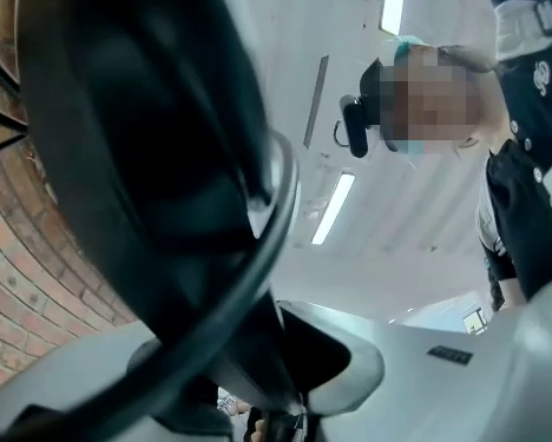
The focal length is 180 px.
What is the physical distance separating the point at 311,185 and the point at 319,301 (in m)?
2.381

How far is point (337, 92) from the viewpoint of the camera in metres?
1.306

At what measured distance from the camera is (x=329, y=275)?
328.5 cm

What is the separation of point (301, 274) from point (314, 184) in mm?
1844

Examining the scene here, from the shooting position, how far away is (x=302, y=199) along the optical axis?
6.983 feet

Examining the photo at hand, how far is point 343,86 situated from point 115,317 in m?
2.170

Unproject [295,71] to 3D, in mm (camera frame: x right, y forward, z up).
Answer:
(231, 1438, 1456)

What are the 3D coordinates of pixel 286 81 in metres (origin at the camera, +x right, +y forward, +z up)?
(0.135, 1.501, 1.373)

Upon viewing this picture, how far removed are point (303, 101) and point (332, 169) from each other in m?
0.768

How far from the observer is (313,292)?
10.844ft

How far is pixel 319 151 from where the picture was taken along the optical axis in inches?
65.78

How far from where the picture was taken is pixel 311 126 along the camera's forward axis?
1556 millimetres

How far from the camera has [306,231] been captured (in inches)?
99.04

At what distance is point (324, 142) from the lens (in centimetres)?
160.5

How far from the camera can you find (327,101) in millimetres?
1357

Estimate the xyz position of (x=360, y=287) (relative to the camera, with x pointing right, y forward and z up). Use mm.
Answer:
(1762, 3484, -1360)
